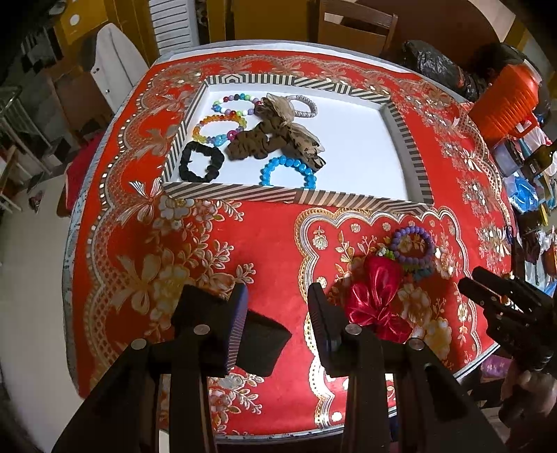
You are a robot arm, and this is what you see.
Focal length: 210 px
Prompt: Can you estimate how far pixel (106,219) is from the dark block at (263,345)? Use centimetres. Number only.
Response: 25

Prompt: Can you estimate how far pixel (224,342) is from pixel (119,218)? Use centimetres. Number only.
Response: 24

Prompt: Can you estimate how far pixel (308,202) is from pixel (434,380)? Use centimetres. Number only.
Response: 21

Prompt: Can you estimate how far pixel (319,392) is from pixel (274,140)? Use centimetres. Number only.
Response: 29

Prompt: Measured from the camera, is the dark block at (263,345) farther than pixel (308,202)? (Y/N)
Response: N

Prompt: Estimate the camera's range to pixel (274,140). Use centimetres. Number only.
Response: 25

